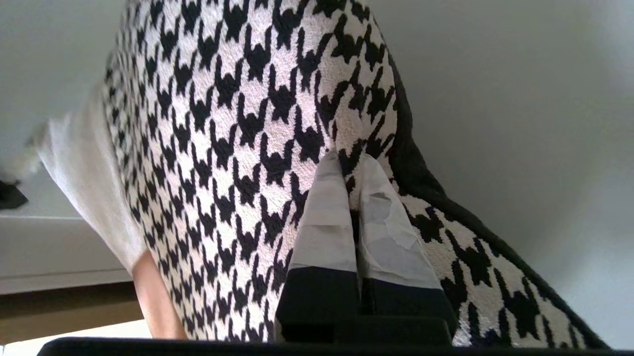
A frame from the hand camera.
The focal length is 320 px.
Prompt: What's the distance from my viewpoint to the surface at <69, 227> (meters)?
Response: Somewhere near 0.505 meters.

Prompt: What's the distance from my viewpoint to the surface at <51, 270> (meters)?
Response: Somewhere near 0.497 meters.

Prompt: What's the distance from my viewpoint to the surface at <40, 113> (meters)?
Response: Somewhere near 0.462 meters.

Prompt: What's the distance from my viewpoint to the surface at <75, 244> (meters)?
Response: Somewhere near 0.516 meters.

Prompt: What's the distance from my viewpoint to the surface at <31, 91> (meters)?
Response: Somewhere near 0.447 meters.

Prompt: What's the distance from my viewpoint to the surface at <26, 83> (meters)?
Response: Somewhere near 0.440 meters.

